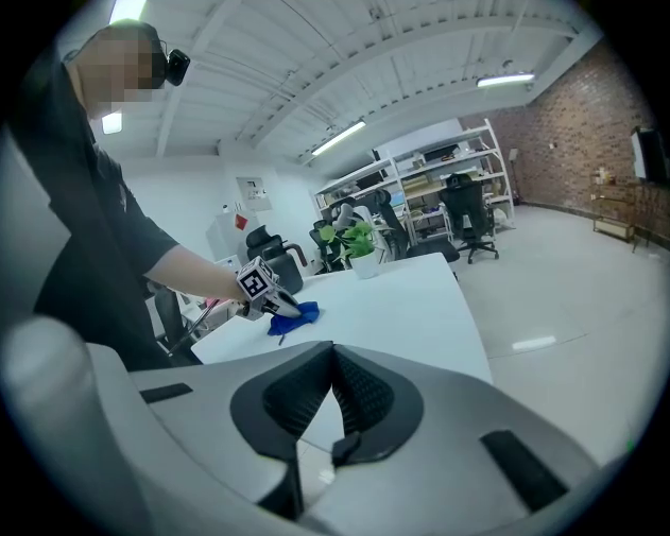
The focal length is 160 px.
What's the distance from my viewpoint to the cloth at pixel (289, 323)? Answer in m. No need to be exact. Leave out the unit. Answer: 0.41
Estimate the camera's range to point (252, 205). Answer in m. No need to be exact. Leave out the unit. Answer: 2.14
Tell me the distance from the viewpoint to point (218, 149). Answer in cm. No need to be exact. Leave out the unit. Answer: 179
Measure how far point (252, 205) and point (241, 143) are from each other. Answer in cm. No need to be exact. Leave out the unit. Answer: 115
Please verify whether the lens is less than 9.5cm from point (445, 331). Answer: Nope.
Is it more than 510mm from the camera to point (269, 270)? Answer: Nope.
